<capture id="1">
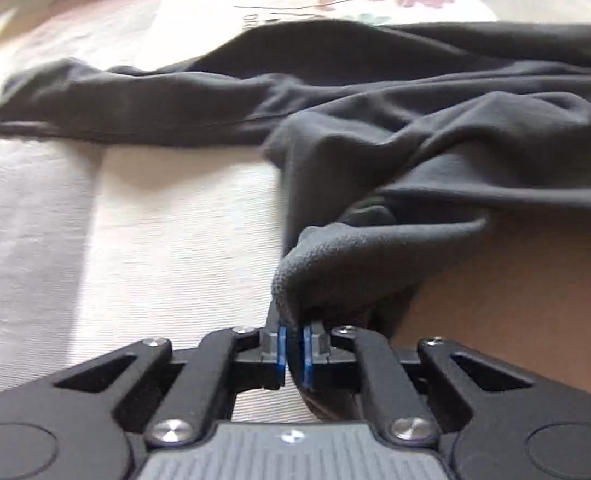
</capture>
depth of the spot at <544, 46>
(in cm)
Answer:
24.7 cm
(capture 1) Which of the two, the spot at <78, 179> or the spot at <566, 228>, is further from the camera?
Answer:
the spot at <78, 179>
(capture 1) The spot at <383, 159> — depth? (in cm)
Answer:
18.1 cm
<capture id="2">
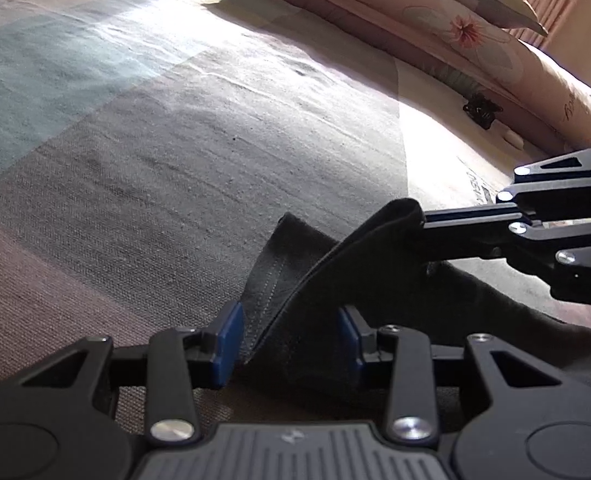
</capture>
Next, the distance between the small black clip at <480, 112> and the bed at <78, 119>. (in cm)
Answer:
72.6 cm
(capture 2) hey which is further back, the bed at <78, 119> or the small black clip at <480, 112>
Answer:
the small black clip
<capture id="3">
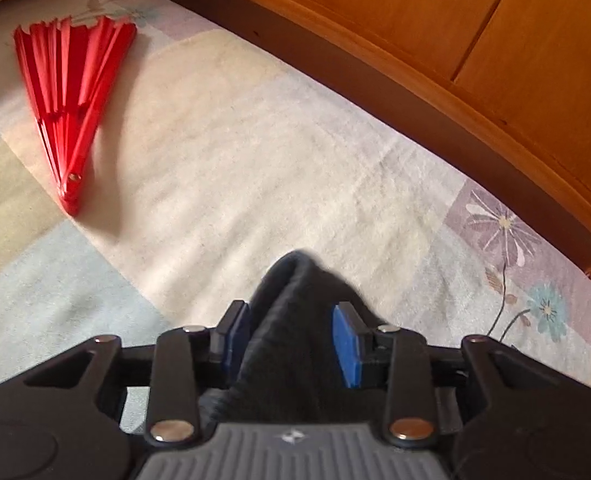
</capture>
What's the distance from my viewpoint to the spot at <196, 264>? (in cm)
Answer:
28.8 cm
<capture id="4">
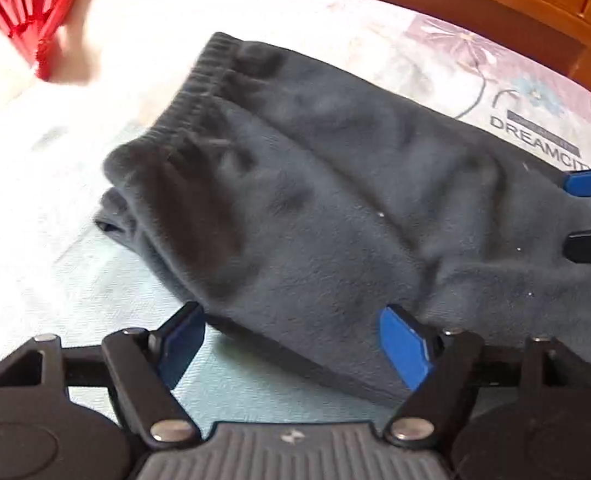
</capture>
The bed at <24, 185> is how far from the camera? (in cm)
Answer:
20.1 cm
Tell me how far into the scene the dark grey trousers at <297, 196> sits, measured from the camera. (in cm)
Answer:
18.5 cm
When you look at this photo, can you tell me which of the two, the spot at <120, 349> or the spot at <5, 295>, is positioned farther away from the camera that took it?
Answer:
the spot at <5, 295>
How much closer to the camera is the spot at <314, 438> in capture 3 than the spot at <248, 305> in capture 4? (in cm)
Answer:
9.9 cm
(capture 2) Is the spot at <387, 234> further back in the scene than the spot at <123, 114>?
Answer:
nope
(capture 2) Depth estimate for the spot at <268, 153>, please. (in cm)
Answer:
29.2 cm
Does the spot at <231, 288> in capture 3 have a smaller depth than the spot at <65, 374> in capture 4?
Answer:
nope
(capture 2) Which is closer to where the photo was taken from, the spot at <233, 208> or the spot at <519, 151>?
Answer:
the spot at <233, 208>
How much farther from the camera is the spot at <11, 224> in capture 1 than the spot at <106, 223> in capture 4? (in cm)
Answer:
6.1 cm
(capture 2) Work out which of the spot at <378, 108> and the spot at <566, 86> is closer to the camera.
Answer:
the spot at <378, 108>
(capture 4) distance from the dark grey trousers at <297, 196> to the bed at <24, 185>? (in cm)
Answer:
16.2 cm
